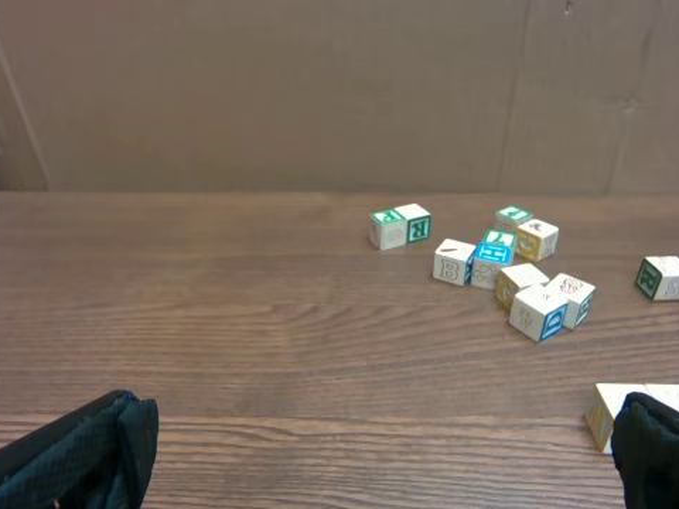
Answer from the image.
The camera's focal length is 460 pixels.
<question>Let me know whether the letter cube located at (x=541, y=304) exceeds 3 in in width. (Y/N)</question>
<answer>N</answer>
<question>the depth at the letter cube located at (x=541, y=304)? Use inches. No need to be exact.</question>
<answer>14 in</answer>
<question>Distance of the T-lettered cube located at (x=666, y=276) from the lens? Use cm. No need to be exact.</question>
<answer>39 cm</answer>
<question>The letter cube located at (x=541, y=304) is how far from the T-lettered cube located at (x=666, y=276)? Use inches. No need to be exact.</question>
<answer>5 in</answer>
